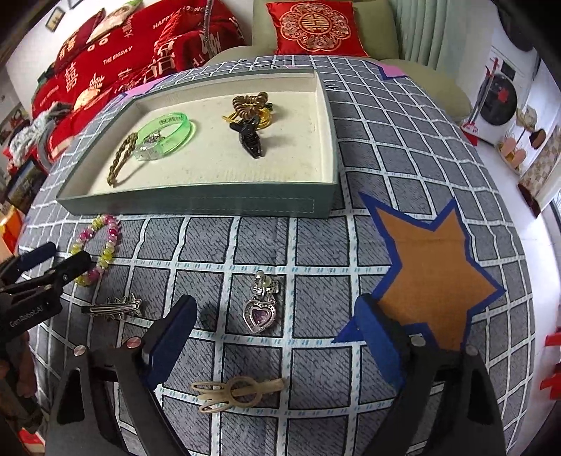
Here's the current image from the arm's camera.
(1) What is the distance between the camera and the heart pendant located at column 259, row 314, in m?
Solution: Looks like 0.117 metres.
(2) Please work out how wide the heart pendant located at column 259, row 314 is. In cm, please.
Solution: Around 1.8 centimetres, I'd say.
